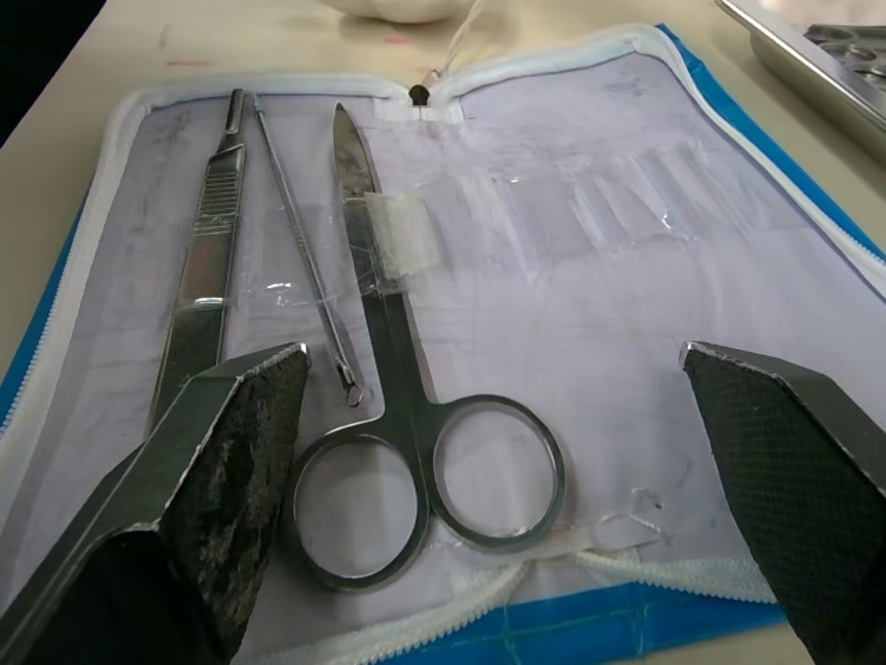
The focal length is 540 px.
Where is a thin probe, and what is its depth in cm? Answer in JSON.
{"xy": [306, 273], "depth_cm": 11.7}
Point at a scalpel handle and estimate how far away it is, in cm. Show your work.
Pixel: (202, 284)
Edges: (186, 259), (230, 269)
Size in the image = √((230 − 186)² + (269 − 259)²) = 45 px
Real size ≈ 1.0 cm
Distance from the camera = focal length × real size / size in the image = 540 × 1.0 / 45 = 12.0 cm
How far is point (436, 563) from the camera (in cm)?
8.4
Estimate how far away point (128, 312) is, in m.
0.107
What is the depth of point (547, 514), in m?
0.087
